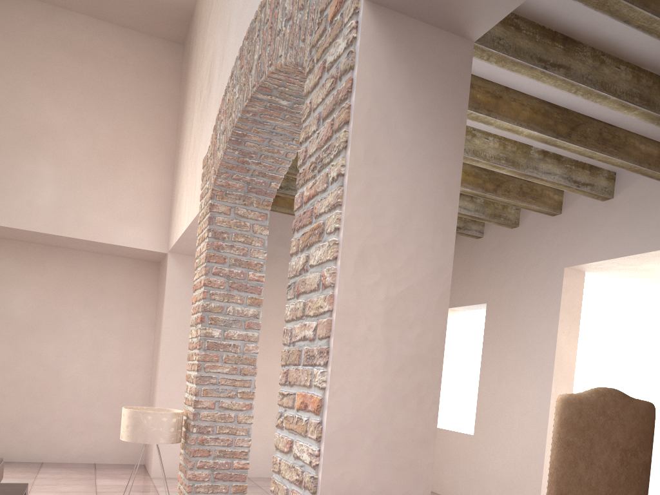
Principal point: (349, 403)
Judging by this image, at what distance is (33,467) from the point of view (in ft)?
19.0

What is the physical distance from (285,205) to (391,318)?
422 cm

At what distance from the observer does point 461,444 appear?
6.02 meters

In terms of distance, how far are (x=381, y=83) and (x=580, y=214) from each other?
357 cm

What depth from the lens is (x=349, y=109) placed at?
1698 millimetres

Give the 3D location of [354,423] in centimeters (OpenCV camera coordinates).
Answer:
(2, 6, 175)

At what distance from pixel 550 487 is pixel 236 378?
2.05 metres

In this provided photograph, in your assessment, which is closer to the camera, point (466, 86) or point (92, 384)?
point (466, 86)

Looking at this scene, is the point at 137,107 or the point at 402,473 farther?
the point at 137,107

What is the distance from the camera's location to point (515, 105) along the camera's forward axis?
11.1 feet

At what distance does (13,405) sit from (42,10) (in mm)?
3668

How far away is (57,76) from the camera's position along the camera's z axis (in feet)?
17.4

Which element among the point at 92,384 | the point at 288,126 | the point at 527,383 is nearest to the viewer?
the point at 288,126

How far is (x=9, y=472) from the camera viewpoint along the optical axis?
548 cm

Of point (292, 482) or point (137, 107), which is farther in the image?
point (137, 107)

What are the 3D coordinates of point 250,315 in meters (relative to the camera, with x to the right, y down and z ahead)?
(-0.65, -0.58, 3.84)

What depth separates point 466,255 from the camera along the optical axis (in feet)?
20.2

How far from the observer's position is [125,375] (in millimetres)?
6367

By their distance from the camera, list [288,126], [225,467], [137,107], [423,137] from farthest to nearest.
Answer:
[137,107] → [225,467] → [288,126] → [423,137]

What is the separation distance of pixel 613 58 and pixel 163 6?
4.06 metres

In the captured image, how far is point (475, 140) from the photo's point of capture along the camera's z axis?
12.8ft

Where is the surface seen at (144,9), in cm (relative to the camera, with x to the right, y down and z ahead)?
(-183, -350, 520)

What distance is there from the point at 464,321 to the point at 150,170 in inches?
230
